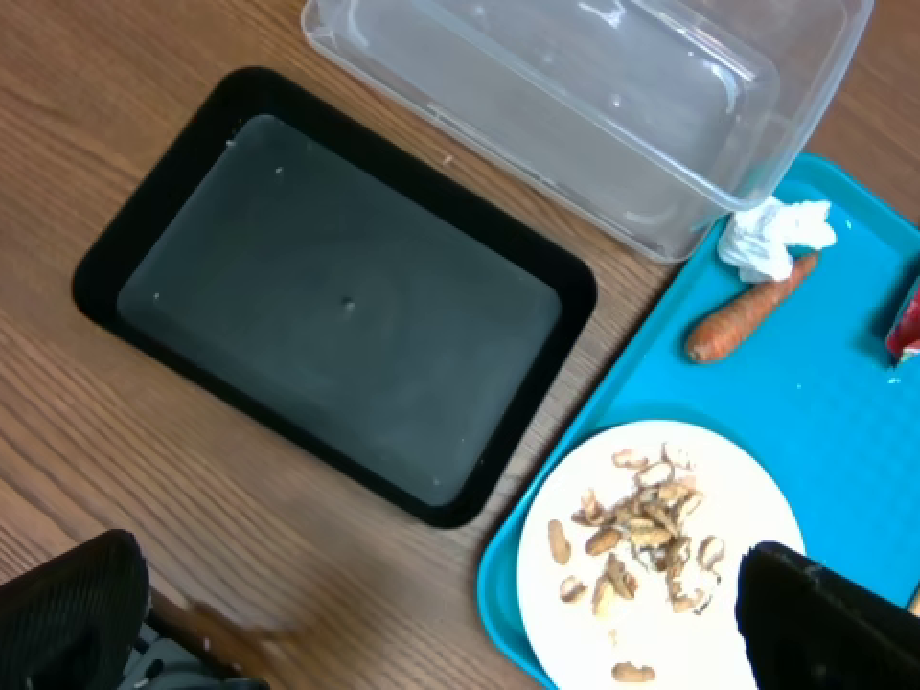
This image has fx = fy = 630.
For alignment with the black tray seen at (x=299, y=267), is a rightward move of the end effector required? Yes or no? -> no
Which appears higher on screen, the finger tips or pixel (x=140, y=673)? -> the finger tips
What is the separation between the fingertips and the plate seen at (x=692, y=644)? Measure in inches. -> 14.2
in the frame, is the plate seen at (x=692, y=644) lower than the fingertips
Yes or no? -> yes
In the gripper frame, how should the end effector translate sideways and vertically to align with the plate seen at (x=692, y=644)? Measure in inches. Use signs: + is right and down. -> (6.1, 10.3)
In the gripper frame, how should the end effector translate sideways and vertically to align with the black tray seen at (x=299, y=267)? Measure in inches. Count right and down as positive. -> (-3.6, 2.3)
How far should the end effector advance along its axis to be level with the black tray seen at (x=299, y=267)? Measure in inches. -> 12.2
